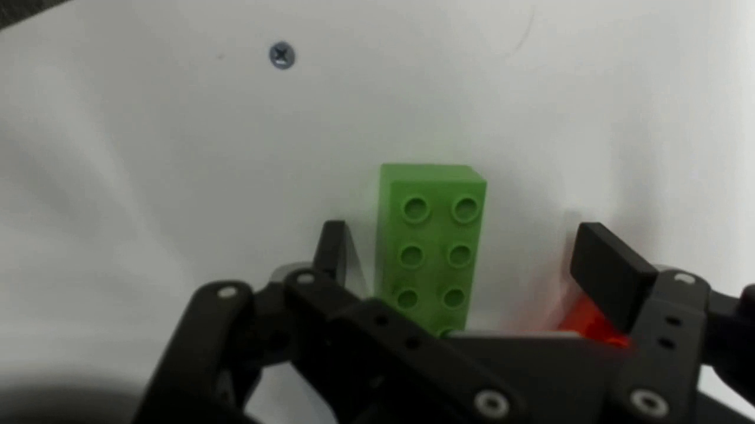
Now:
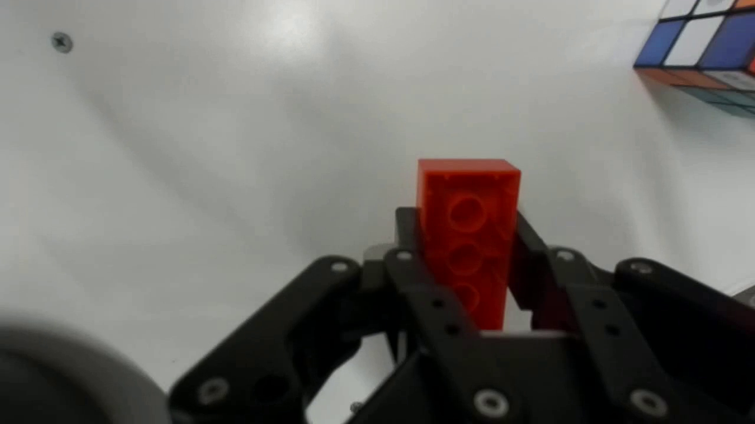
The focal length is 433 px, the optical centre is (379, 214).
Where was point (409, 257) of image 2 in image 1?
on the gripper
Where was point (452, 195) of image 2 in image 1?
moved
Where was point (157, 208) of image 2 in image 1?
hidden
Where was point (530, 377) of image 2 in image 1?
on the gripper
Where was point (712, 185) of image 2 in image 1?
out of view
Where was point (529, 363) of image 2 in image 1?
on the gripper
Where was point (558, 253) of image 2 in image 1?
on the gripper
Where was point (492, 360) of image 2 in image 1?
on the gripper
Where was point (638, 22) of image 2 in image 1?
out of view
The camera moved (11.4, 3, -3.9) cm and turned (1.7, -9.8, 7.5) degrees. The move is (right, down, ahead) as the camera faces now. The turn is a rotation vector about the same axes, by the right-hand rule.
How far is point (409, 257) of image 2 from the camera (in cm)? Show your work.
Match in image 1: it moves with the camera, so can't triangulate
Depth by eye ≈ 12.7 cm
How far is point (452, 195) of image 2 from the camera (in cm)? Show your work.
Match in image 1: it moved, so can't triangulate
Depth by eye ≈ 14.7 cm
